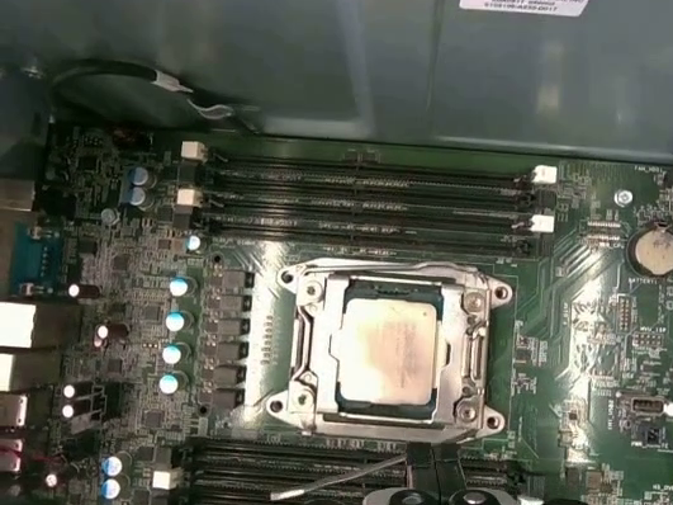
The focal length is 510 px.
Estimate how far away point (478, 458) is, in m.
0.215
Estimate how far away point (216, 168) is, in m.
0.218
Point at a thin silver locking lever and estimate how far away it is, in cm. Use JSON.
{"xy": [332, 480], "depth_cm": 21.0}
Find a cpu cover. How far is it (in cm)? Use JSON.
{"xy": [475, 344], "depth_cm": 21.3}
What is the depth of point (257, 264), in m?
0.221
